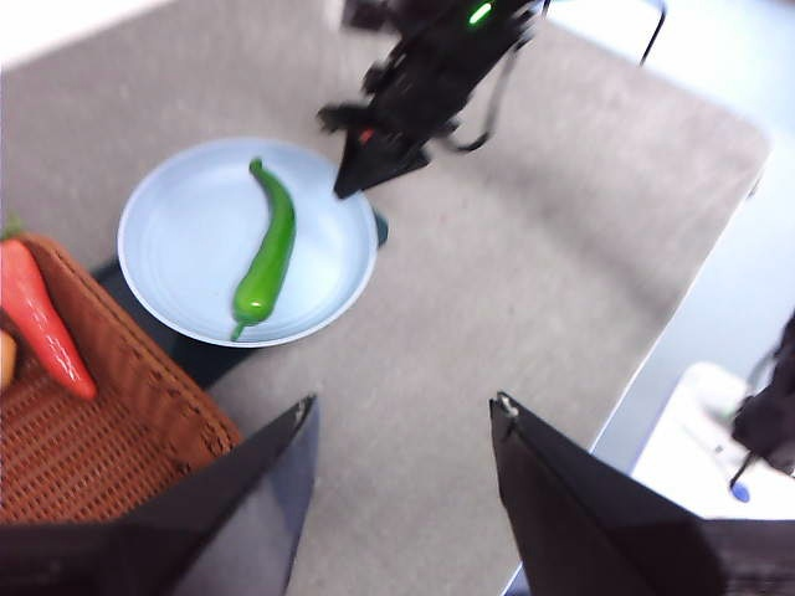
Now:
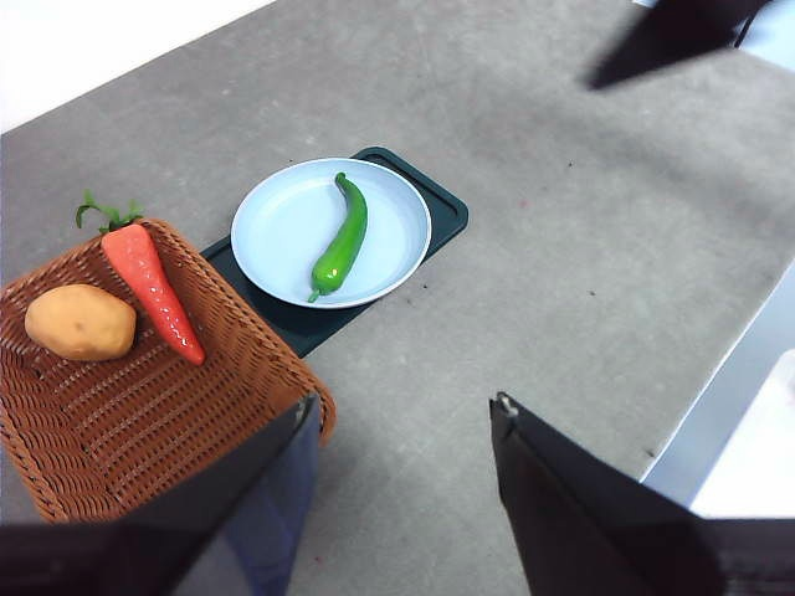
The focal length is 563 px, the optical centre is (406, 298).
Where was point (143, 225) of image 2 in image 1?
[23, 242]
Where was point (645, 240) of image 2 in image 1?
[561, 256]
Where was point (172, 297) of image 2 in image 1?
[58, 325]
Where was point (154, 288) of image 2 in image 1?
[37, 315]
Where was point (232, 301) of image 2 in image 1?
[127, 329]
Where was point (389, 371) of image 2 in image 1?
hidden
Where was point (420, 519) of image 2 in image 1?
[337, 558]
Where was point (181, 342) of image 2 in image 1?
[69, 374]
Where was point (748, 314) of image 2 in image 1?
[656, 330]
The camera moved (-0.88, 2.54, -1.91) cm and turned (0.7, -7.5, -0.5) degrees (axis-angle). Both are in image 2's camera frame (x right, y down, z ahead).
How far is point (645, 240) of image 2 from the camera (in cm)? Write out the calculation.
Same point in image 1: (561, 256)
Lens distortion: small
Without the rotation = (561, 256) rotated by (-0.7, 7.5, 0.5) degrees = (644, 263)
Shift in y = 263 - 240 = 23 px
Pixels from centre = 263 - 298 = -35 px
Depth = (focal length · move down - pixels from centre · move ahead) / shift = (563 · 2.54 - (-35) · (-1.91)) / 23 = (1430.02 - 66.85) / 23 = 1363.17 / 23 = 59.3 cm
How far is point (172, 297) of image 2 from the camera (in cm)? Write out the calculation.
Same point in image 1: (58, 325)
Lens distortion: small
Without the rotation = (58, 325) rotated by (-0.7, 7.5, 0.5) degrees = (152, 327)
Shift in y = 327 - 297 = 30 px
Pixels from centre = 327 - 298 = 29 px
Depth = (focal length · move down - pixels from centre · move ahead) / shift = (563 · 2.54 - 29 · (-1.91)) / 30 = (1430.02 - (-55.39)) / 30 = 1485.41 / 30 = 49.5 cm
